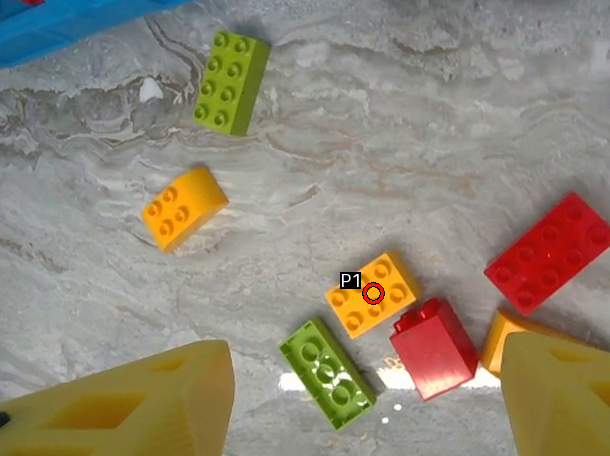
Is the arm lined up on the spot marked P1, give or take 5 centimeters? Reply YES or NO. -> NO
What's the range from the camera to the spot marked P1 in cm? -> 27.8 centimeters
